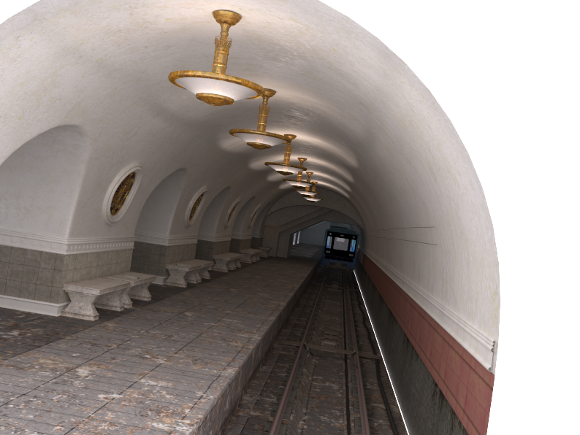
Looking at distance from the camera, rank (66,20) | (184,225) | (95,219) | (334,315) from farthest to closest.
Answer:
(334,315)
(184,225)
(95,219)
(66,20)

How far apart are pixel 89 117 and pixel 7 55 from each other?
2544mm

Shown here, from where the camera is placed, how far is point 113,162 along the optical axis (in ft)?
34.9

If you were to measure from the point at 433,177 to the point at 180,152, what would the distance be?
7072 millimetres

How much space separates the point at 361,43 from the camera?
5.89 metres

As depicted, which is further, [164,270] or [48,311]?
[164,270]

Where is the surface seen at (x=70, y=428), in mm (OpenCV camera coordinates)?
(-1831, 1758, 5364)

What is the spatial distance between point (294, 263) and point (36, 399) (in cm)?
2706

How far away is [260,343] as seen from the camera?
10.8m

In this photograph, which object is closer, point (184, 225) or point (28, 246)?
point (28, 246)

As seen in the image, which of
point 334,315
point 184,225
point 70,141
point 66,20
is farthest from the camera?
point 334,315

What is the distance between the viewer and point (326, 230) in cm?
4049

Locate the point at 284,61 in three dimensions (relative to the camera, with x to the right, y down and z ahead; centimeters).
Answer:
(-7, -198, 824)

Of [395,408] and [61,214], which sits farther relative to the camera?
[395,408]

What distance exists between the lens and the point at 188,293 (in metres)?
15.1

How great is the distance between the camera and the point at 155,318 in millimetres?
11111

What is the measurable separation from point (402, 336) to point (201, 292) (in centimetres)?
519

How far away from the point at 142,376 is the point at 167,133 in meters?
5.50

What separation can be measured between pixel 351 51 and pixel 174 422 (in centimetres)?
390

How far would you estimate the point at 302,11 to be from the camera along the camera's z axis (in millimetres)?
5954

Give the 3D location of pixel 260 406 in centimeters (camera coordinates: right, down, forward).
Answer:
(-47, 303, 1036)

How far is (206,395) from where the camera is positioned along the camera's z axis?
6897 millimetres

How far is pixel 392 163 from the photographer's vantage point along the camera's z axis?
10.1m
